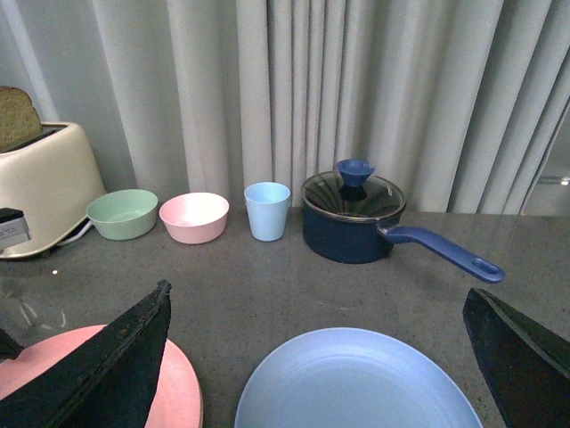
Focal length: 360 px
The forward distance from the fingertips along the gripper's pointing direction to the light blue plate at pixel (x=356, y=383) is 16 centimetres.
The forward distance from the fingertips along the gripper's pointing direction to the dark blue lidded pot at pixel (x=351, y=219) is 36 centimetres.
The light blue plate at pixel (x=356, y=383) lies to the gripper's right.
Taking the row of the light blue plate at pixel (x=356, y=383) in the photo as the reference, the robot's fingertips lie above it.
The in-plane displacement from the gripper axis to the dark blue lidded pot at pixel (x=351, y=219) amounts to 8 centimetres to the right and 18 centimetres down.
